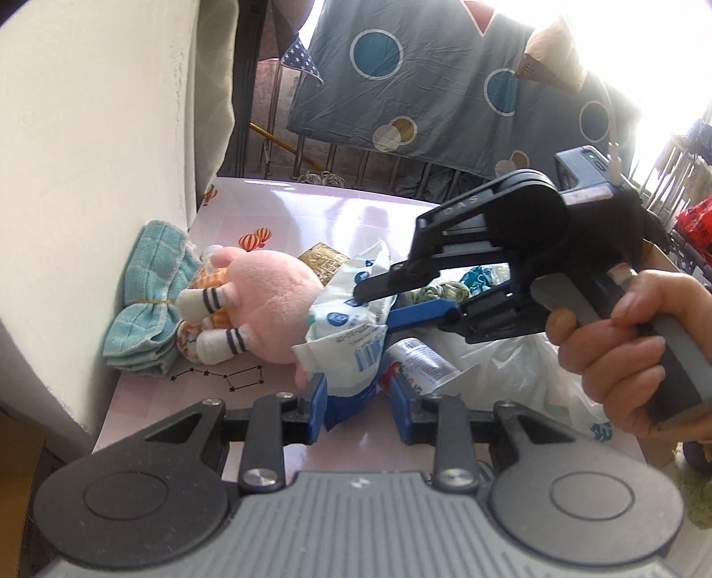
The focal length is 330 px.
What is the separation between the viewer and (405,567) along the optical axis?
3.8 centimetres

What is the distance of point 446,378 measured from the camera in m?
0.225

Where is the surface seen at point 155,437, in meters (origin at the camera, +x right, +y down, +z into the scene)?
(-0.054, 0.036, 0.072)

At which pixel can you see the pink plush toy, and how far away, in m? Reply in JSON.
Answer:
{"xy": [263, 303], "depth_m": 0.237}

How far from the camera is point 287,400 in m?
0.102

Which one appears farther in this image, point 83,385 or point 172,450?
point 83,385

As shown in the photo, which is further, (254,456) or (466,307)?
(466,307)

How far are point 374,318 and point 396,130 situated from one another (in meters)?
1.322

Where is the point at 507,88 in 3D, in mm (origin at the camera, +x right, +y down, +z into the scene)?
(646, -932, 1114)

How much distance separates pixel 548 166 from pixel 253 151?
1.407 metres

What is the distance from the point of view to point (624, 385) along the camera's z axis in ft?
0.371

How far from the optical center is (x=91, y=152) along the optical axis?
15.7cm

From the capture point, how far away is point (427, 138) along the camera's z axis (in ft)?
4.282

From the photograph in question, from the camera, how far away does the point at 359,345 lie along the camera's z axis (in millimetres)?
198

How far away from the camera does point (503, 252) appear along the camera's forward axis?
0.558 feet

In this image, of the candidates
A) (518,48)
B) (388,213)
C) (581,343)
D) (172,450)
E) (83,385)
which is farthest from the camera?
(518,48)

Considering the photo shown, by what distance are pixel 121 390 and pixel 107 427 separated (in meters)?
0.038

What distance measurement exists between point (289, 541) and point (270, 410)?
0.050 metres
